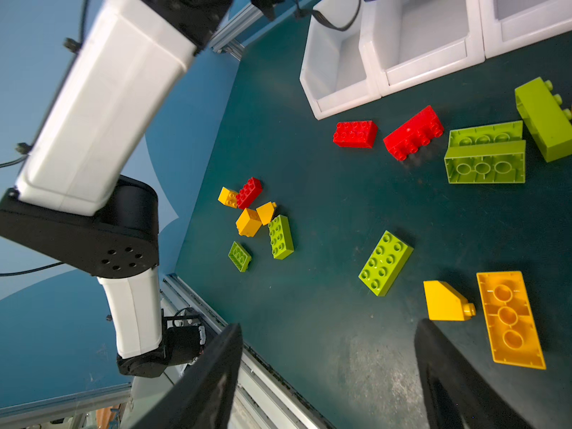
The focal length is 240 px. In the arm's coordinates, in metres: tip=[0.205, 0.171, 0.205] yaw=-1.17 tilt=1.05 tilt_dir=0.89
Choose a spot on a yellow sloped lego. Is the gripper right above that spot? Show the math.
Yellow sloped lego: pixel (444, 301)
Where the gripper would land: (452, 329)
Gap right in the picture: about 0.005 m, after correcting for the viewing angle (in raw pixels, the point is left of the landing spot)
Gap up in the picture: about 0.023 m
Picture right, in the arm's axes = (cos(yaw), sin(yaw)) = (cos(-1.17), sin(-1.17)) = (0.390, -0.921)
Picture up, in the arm's axes = (-sin(yaw), cos(yaw)) = (0.921, 0.390)
Move = gap right * picture right + gap up * picture up = 0.005 * (0.390, -0.921) + 0.023 * (0.921, 0.390) = (0.023, 0.004) m
Goal = tip + move = (0.205, 0.171) + (0.023, 0.004) = (0.228, 0.175) m
Distance to move = sqrt(0.023^2 + 0.004^2) = 0.023 m
Lined up (within 0.02 m)? 0.023 >= 0.02, so no
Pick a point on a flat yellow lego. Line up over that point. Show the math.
Flat yellow lego: pixel (509, 319)
Where the gripper would land: (452, 329)
Gap right in the picture: about 0.048 m
Gap up in the picture: about 0.009 m
Picture right, in the arm's axes = (cos(yaw), sin(yaw)) = (cos(-1.17), sin(-1.17)) = (0.390, -0.921)
Picture up, in the arm's axes = (-sin(yaw), cos(yaw)) = (0.921, 0.390)
Move = gap right * picture right + gap up * picture up = 0.048 * (0.390, -0.921) + 0.009 * (0.921, 0.390) = (0.027, -0.041) m
Goal = tip + move = (0.205, 0.171) + (0.027, -0.041) = (0.232, 0.130) m
Distance to move = sqrt(0.027^2 + (-0.041)^2) = 0.049 m
Lined up before moving (within 0.02 m)? 0.049 >= 0.02, so no
